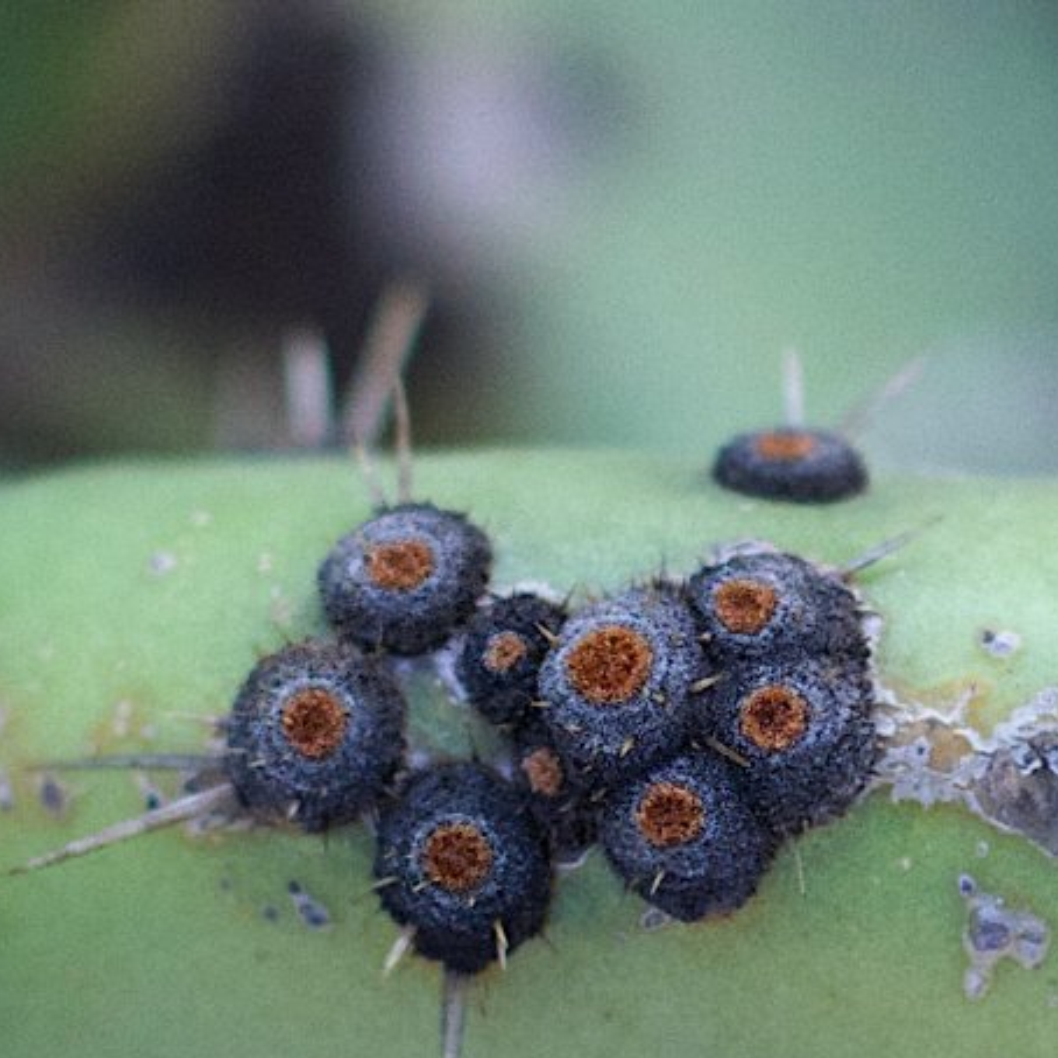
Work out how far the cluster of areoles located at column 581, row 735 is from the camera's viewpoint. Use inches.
4.8
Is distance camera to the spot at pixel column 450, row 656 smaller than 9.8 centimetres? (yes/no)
no
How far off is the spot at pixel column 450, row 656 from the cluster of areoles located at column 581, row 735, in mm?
8
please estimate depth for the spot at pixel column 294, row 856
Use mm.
129
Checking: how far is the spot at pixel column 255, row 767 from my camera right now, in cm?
12.3
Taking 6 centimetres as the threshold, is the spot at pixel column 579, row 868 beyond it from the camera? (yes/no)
yes
